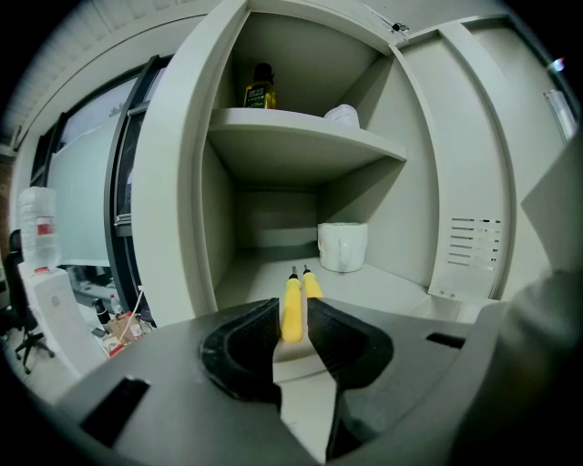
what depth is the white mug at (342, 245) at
About 232 mm
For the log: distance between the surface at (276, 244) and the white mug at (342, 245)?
About 300 mm
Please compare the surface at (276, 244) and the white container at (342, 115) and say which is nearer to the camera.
The white container at (342, 115)
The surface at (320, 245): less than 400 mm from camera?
Yep
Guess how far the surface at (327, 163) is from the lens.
About 238 mm
